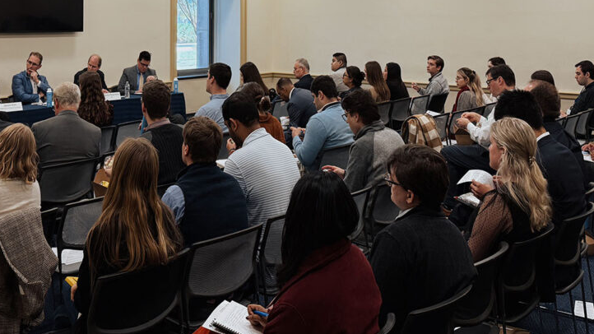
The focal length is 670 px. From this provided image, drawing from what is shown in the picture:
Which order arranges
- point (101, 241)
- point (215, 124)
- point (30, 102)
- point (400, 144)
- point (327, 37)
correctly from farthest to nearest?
point (327, 37), point (30, 102), point (400, 144), point (215, 124), point (101, 241)

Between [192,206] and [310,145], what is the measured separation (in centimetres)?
197

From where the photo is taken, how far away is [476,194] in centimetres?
339

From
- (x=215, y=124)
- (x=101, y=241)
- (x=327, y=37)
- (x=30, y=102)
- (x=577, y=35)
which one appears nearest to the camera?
(x=101, y=241)

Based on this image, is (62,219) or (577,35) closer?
(62,219)

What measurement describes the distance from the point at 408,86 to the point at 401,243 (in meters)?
8.91

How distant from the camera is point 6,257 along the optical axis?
9.50 ft

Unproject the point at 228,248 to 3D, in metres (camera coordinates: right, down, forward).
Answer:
(-0.30, 0.36, 2.97)

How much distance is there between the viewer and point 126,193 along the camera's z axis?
8.38 ft

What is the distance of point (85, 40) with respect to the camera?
9109 mm

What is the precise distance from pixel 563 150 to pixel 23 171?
2777 millimetres

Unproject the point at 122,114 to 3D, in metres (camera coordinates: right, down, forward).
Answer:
(-2.11, -0.63, 8.02)

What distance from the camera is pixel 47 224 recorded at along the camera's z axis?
12.8 feet

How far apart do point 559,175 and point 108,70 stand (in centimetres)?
726

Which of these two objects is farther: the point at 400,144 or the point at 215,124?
the point at 400,144

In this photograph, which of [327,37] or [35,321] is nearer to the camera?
[35,321]

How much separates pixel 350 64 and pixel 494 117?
7719 millimetres

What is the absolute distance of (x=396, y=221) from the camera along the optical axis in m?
2.49

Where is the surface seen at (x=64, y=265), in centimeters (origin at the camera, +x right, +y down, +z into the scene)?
(-119, 51, 342)

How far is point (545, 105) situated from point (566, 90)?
5.49 m

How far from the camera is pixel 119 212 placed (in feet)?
8.37

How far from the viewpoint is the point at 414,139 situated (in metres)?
5.05

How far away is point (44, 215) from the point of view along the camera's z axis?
3.69 metres
